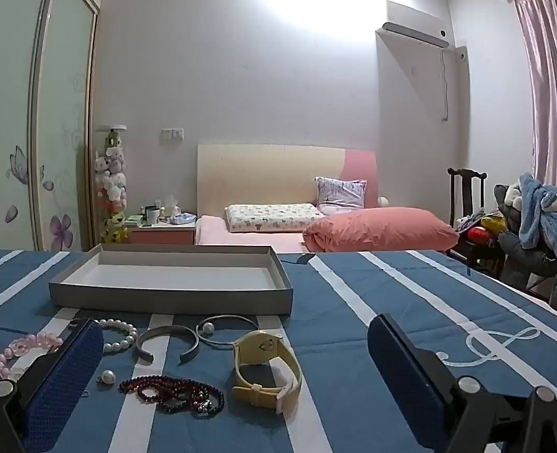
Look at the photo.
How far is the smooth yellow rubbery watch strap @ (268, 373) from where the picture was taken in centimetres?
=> approx. 27.6 centimeters
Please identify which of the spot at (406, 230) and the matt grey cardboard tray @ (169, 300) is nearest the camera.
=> the matt grey cardboard tray @ (169, 300)
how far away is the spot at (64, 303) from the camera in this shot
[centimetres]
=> approx. 34.3 centimeters
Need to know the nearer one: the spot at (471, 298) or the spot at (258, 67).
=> the spot at (471, 298)
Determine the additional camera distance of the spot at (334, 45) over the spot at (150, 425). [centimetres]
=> approx. 222.1 centimeters
